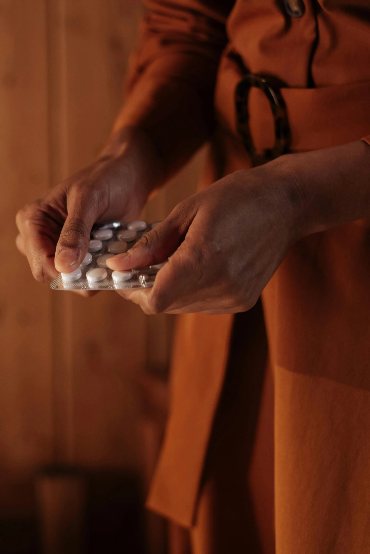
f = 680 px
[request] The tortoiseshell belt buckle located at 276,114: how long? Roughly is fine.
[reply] 6 centimetres
